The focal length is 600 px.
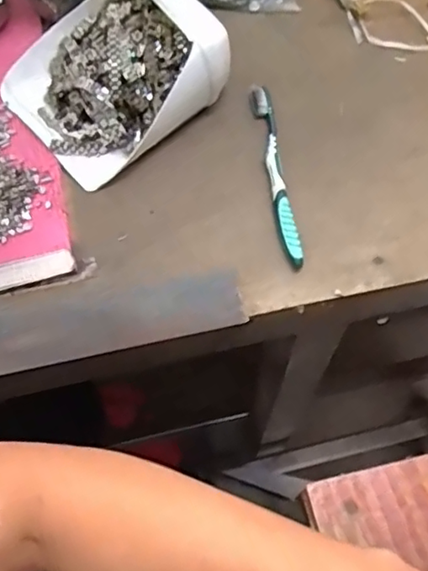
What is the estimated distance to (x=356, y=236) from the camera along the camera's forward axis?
0.493m

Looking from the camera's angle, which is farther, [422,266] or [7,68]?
[7,68]

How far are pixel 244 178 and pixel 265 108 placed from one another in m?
0.076

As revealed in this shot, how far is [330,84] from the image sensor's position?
1.817 feet

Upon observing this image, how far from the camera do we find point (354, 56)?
1.895 ft

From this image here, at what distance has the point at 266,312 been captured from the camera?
468 mm

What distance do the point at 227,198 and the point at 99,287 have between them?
12.9 centimetres

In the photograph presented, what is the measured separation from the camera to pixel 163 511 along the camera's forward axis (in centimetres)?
33.1

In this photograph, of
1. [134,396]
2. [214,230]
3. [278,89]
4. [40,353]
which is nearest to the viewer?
[40,353]

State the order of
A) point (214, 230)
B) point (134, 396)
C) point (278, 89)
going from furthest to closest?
point (134, 396) > point (278, 89) > point (214, 230)

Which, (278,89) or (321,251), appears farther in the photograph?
(278,89)

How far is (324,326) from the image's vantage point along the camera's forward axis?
1.734ft

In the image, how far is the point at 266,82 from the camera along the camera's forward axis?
21.43 inches

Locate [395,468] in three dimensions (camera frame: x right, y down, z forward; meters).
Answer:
(0.131, 0.132, 0.453)

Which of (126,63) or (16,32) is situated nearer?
(126,63)

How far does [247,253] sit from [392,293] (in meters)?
0.120

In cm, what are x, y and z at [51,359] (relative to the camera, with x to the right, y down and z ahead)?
(-11.8, 5.3, 44.2)

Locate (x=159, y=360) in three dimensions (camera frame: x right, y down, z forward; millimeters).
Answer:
(-44, 60, 490)

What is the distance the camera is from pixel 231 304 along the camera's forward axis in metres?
0.463

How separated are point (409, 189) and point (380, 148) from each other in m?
0.047

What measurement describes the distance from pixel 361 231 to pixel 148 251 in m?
0.175

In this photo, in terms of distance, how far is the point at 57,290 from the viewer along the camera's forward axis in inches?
18.68

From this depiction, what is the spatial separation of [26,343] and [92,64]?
0.245 meters
